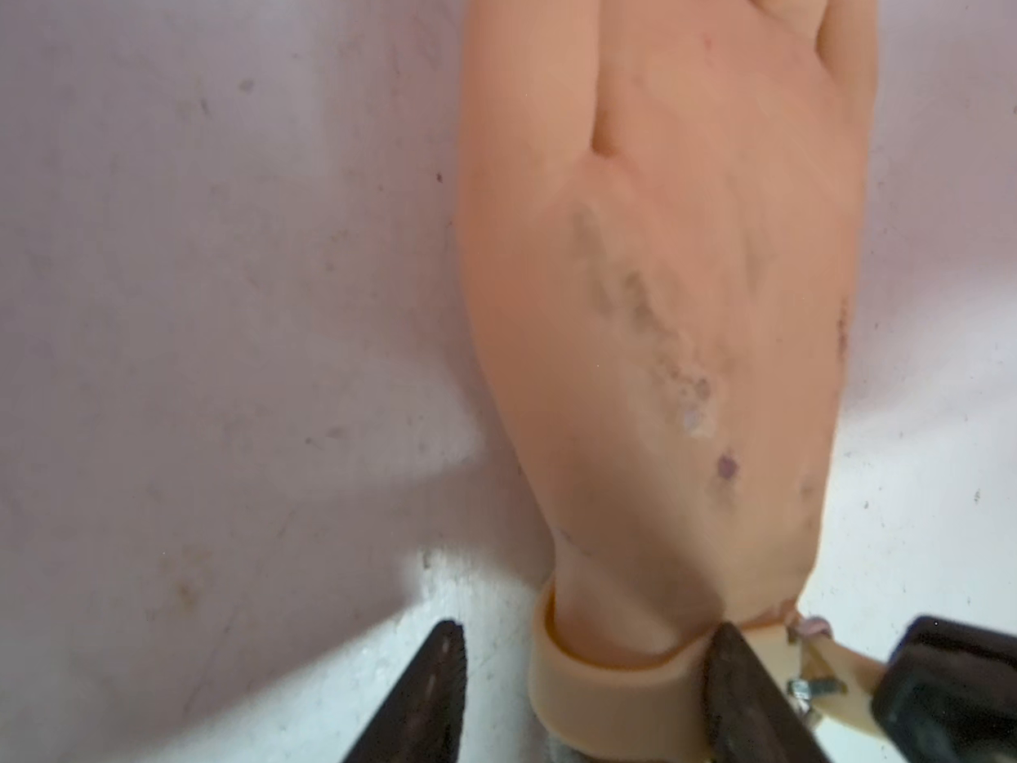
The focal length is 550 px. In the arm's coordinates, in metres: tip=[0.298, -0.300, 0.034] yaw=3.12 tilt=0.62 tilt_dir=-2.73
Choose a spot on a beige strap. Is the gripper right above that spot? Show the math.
Beige strap: pixel (612, 702)
Spot straight below the gripper: (572, 655)
Offset right in the picture ≈ 0.003 m
Offset up in the picture ≈ -0.005 m
Picture right, in the arm's axes = (cos(yaw), sin(yaw)) = (cos(3.12), sin(3.12)) = (-1.000, 0.022)
Picture up, in the arm's axes = (-sin(yaw), cos(yaw)) = (-0.022, -1.000)
Move = offset right × picture right + offset up × picture up = 0.003 × (-1.000, 0.022) + (-0.005) × (-0.022, -1.000) = (-0.003, 0.005) m
New position = tip + move = (0.298, -0.300) + (-0.003, 0.005) = (0.295, -0.295) m
Distance to move = √((-0.003)² + 0.005²) = 0.006 m
Lined up (within 0.02 m)? 0.006 < 0.02, so yes
